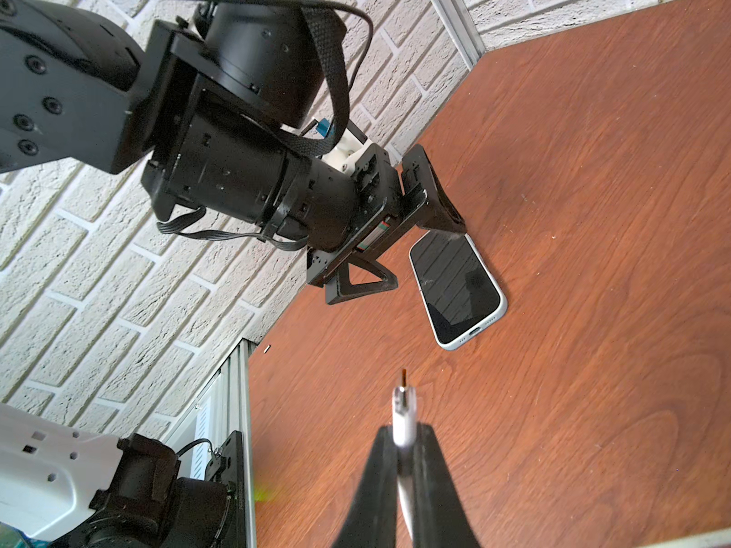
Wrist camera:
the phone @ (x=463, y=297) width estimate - 7.4 centimetres
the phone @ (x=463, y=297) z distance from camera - 30.1 centimetres
